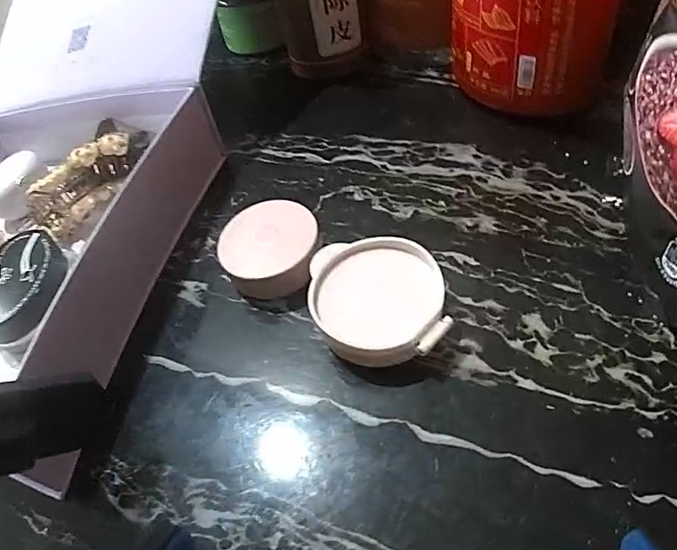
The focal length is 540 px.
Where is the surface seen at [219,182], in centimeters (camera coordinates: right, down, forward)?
(-7.4, -5.9, 32.5)

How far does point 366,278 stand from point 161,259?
0.403ft

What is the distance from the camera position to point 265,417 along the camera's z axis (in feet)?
0.743

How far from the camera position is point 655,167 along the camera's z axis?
205 mm

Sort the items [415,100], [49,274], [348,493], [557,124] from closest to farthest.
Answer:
[348,493], [49,274], [557,124], [415,100]

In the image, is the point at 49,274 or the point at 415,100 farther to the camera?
the point at 415,100

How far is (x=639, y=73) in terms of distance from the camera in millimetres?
219

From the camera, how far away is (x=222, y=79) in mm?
405

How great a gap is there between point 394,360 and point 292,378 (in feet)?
0.158

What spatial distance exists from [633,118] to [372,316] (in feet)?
0.539

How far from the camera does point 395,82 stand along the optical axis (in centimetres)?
36.0

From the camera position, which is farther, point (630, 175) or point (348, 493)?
point (630, 175)

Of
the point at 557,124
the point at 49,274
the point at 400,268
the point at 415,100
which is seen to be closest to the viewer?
the point at 400,268

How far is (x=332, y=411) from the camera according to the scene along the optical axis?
0.223 metres

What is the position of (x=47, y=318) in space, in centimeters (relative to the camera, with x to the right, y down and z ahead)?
(-12.7, 1.3, 20.8)

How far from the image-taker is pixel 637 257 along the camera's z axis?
240 mm

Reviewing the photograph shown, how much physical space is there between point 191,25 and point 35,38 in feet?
0.512

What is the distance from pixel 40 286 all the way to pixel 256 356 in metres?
0.128

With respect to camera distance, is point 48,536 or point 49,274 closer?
point 48,536

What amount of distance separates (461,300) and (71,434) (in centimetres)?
18.3

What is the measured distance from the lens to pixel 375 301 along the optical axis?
0.751ft

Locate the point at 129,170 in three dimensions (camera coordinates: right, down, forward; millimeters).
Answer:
(-132, -69, 315)

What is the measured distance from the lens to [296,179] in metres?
0.314
